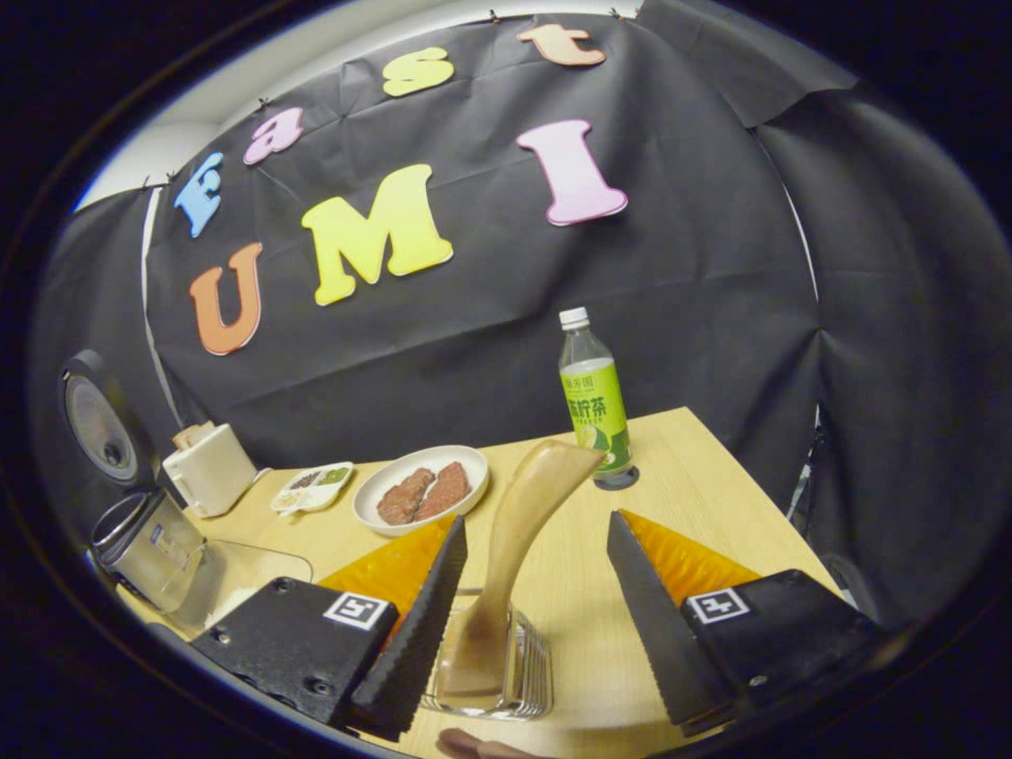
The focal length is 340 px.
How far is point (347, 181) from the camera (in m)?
0.591
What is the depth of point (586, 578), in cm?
25.5
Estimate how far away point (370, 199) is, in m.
0.616
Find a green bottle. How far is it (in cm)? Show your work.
Location: (591, 386)
Opposite edges: (567, 405), (620, 393)
Span in pixels = √((620 - 567)² + (405 - 393)²) = 54 px
True span ≈ 6.1 cm
Distance = focal length × true span / span in pixels = 340 × 6.1 / 54 = 38.4 cm
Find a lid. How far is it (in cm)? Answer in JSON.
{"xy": [572, 317], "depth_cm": 36.6}
